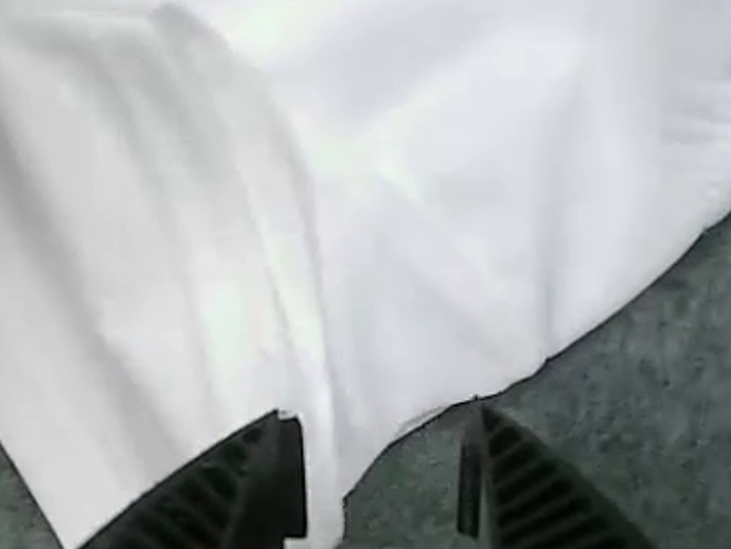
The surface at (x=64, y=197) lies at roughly 17.4 cm from the camera.
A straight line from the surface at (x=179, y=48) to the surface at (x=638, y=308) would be 12.1 cm long.
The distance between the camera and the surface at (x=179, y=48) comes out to 17.4 cm.
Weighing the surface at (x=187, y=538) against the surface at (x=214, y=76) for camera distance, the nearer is the surface at (x=187, y=538).
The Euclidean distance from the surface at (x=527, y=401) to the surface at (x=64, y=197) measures 11.2 cm.
